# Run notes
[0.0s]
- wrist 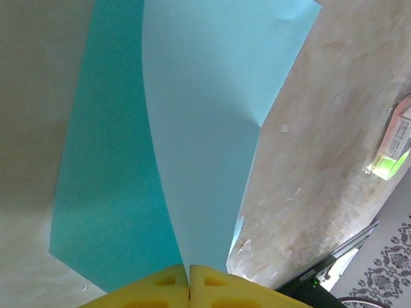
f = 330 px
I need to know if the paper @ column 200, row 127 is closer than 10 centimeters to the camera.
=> no
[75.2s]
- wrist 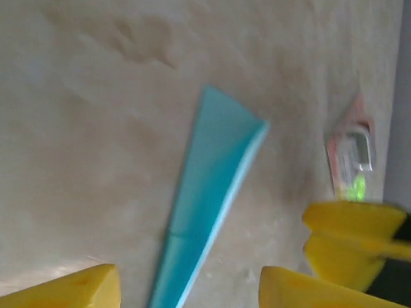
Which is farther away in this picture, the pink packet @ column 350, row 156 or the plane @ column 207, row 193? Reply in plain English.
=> The pink packet is more distant.
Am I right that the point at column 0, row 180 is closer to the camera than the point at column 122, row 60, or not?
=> yes
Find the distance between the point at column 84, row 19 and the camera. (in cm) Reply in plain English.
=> Roughly 15.1 centimeters.
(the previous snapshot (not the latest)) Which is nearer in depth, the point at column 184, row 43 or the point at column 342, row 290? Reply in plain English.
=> The point at column 184, row 43 is nearer the lens.
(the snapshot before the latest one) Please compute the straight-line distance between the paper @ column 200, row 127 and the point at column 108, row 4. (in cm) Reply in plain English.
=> They're about 5.8 centimeters apart.
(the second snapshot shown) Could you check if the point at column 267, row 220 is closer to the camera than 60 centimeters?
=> yes
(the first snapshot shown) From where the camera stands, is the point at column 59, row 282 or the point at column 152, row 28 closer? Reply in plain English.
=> The point at column 152, row 28 is nearer the lens.
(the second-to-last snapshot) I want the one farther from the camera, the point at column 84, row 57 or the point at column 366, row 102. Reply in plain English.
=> It's the point at column 366, row 102.
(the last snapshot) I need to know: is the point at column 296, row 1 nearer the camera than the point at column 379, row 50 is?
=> yes
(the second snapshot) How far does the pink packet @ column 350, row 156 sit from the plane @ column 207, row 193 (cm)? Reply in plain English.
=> Roughly 25.6 centimeters.
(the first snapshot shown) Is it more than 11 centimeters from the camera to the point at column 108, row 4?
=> no
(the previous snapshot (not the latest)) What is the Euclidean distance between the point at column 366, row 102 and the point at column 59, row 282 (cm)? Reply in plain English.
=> It's about 22.9 centimeters.
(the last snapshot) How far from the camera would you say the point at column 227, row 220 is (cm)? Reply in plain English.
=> Close to 25.3 centimeters.
